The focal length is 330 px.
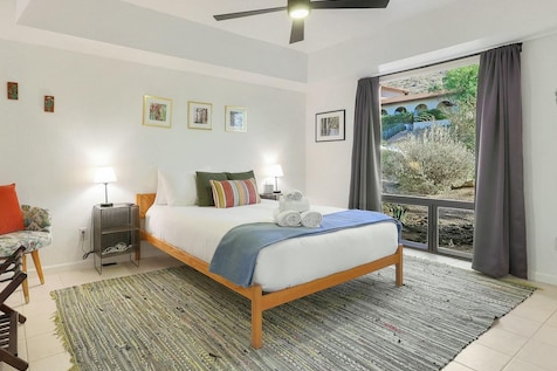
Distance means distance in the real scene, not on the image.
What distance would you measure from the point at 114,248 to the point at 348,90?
12.4 ft

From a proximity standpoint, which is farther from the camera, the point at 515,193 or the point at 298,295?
the point at 515,193

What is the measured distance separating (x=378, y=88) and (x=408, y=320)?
3103mm

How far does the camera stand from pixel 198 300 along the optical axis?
2791 millimetres

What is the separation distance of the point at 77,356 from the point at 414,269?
3136 millimetres

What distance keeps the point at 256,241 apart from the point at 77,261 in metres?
2.42

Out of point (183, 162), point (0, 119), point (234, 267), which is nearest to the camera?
point (234, 267)

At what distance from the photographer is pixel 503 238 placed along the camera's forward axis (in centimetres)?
350

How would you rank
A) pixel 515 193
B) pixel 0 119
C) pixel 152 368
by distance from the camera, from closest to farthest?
1. pixel 152 368
2. pixel 0 119
3. pixel 515 193

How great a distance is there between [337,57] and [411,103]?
1.15m

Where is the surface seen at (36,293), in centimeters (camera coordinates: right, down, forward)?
(-211, 93, 278)

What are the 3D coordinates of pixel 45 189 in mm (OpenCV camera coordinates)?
(-2379, 35, 3198)

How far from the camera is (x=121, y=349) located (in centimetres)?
203

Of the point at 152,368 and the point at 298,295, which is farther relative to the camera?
the point at 298,295

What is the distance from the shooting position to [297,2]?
2.56 m

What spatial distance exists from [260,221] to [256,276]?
0.69 metres

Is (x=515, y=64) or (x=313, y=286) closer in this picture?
(x=313, y=286)

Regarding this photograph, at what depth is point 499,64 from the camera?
349cm

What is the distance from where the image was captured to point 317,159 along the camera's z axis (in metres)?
5.48

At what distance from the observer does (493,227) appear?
356 cm

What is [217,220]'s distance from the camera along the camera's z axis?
281 cm

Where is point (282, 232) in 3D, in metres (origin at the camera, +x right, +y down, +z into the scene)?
(0.02, 0.32, 2.35)

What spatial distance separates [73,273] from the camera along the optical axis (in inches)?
130
